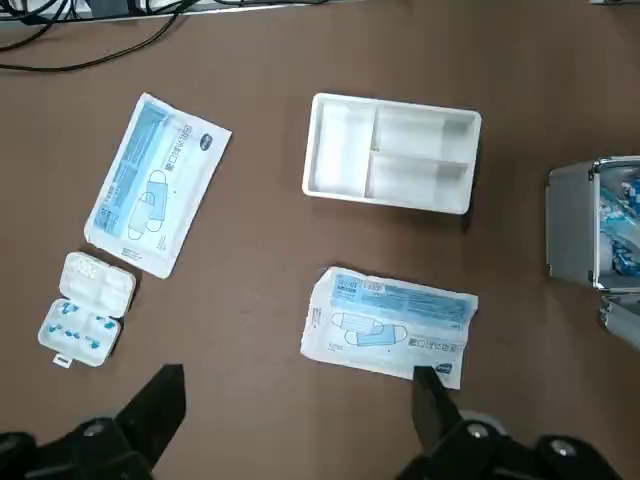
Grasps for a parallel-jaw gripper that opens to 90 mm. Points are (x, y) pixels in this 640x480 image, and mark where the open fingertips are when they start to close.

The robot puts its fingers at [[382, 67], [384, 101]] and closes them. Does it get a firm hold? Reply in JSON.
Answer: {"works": false, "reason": "finger_hits_object"}

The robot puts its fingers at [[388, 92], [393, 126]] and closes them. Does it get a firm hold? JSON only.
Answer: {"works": true}

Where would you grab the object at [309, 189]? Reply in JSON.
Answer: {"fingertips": [[393, 121], [396, 99]]}

